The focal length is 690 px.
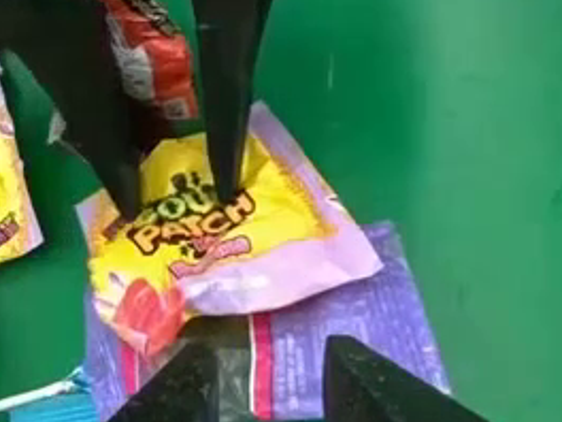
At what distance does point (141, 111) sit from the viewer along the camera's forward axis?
9.16 inches

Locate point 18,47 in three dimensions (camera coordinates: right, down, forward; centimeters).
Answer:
(-7.6, -4.7, 19.6)

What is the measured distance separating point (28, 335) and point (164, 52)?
0.103 m

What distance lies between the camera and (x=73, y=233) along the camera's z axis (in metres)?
0.228

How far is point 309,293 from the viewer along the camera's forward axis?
0.190 metres

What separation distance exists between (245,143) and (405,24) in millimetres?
78

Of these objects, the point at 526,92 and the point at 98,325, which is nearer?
the point at 98,325

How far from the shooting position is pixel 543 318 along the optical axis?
0.649ft

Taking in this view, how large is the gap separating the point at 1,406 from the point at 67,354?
0.025 m

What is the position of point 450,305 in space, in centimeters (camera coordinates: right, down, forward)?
(4.7, 2.7, 20.2)

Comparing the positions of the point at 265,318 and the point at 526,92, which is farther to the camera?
the point at 526,92

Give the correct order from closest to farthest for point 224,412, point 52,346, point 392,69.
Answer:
point 224,412 < point 52,346 < point 392,69

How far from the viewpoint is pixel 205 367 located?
0.299ft

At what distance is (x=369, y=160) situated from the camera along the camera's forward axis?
8.91 inches

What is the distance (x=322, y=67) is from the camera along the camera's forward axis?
245 millimetres

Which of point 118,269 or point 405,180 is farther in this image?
point 405,180

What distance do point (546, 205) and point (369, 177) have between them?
0.169ft

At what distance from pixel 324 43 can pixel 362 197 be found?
62 mm

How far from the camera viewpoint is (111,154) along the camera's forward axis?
207 mm

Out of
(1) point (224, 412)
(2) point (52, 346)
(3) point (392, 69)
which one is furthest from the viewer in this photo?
(3) point (392, 69)

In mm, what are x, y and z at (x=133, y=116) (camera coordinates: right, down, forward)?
(-50, -32, 231)

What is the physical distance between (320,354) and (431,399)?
108mm

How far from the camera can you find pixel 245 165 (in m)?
0.214
